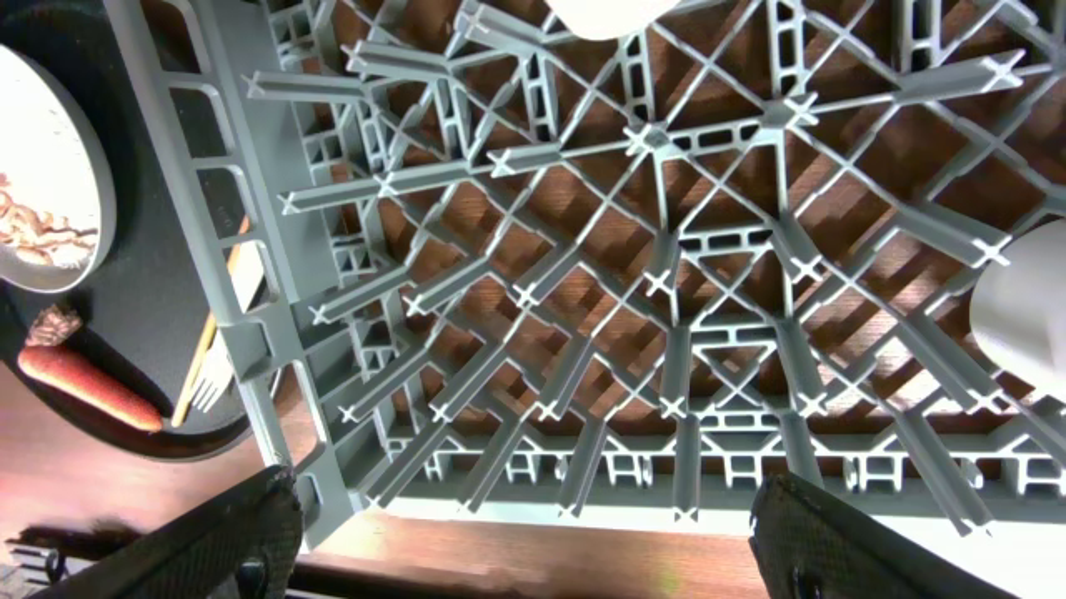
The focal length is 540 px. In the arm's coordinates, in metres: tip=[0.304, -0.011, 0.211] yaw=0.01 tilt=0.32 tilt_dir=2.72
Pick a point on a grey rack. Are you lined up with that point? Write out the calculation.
Grey rack: at (538, 475)
Where the gripper would land: (645, 251)
Offset right in the picture ≈ -0.057 m
Offset up in the picture ≈ -0.148 m
Picture right, in the arm's axes = (cos(yaw), sin(yaw)) = (cos(0.01), sin(0.01)) = (1.000, 0.010)
Picture up, in the arm's axes = (-sin(yaw), cos(yaw)) = (-0.010, 1.000)
Move = offset right × picture right + offset up × picture up = -0.057 × (1.000, 0.010) + (-0.148) × (-0.010, 1.000) = (-0.056, -0.149) m
Goal = tip + move = (0.304, -0.011) + (-0.056, -0.149) = (0.248, -0.160) m
Distance to move = √((-0.056)² + (-0.149)²) = 0.159 m
Lined up (within 0.02 m)? 0.159 ≥ 0.02, so no
